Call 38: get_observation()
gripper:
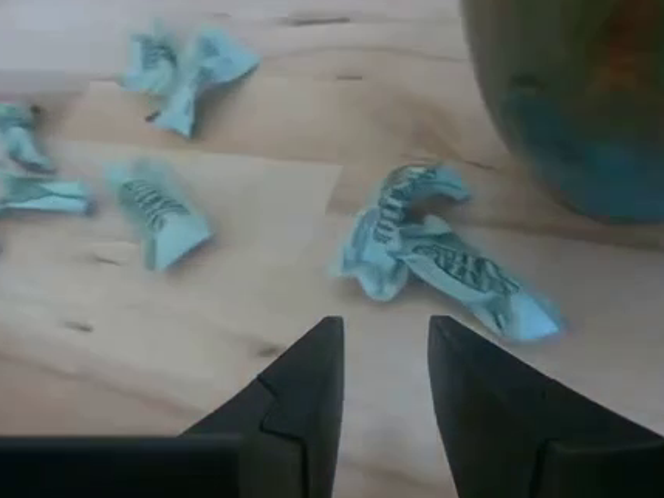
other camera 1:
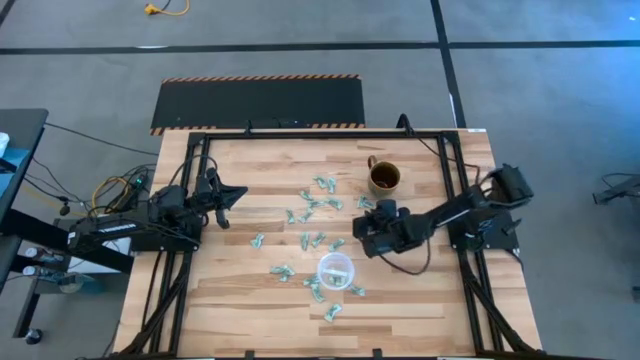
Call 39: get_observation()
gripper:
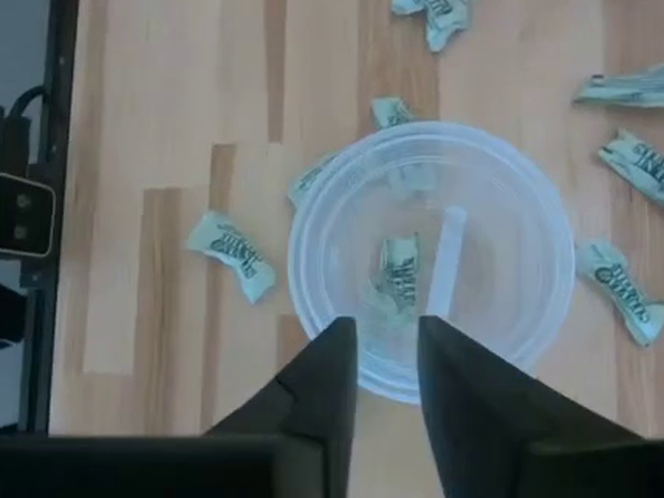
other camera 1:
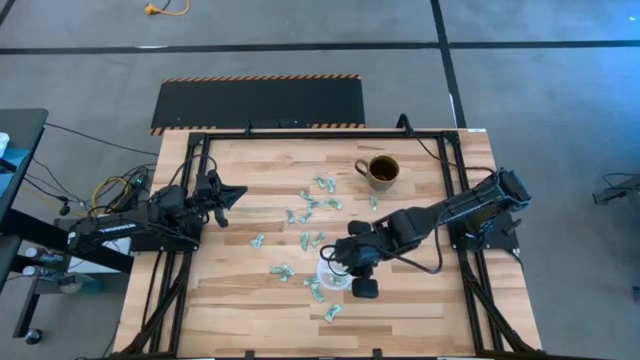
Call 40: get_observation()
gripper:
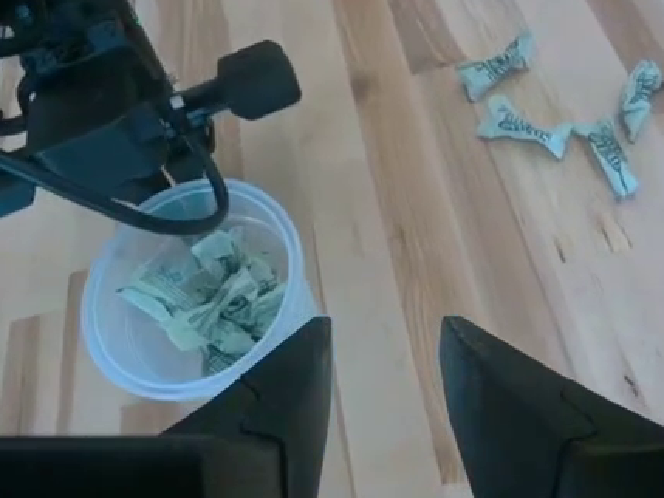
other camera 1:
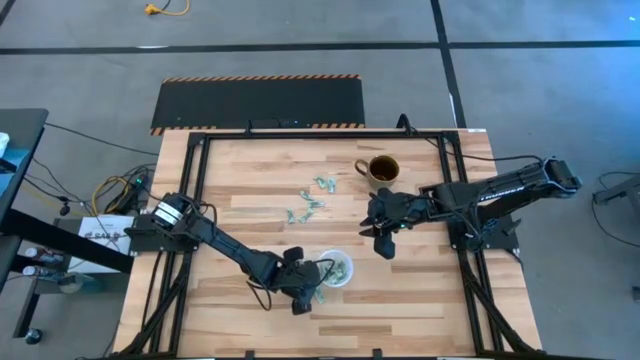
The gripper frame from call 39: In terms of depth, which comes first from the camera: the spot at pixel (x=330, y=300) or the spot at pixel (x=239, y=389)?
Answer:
the spot at pixel (x=330, y=300)
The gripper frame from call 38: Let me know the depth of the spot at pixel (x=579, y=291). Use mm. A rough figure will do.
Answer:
142 mm
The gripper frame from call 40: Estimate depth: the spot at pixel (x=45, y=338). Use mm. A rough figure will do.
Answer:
337 mm
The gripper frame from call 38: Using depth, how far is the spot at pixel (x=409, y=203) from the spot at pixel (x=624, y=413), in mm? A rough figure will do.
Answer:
86 mm
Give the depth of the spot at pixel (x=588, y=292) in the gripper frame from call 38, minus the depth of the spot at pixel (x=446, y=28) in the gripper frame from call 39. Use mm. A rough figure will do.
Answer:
-140 mm
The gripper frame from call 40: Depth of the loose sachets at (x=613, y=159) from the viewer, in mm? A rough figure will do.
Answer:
286 mm
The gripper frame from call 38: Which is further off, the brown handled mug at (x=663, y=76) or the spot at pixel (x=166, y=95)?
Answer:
the spot at pixel (x=166, y=95)
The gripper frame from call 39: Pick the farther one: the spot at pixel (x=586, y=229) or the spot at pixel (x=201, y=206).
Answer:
the spot at pixel (x=201, y=206)
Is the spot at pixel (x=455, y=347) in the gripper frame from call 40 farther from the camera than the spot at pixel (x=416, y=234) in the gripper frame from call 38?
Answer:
nope
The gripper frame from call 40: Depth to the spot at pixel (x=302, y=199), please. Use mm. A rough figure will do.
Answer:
336 mm
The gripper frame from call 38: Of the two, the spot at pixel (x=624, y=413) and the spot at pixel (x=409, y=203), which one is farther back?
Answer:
the spot at pixel (x=409, y=203)
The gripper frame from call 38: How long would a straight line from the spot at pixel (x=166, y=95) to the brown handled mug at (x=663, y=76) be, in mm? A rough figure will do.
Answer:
199 mm
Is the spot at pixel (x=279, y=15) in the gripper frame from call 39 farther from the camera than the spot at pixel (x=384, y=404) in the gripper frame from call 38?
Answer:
yep
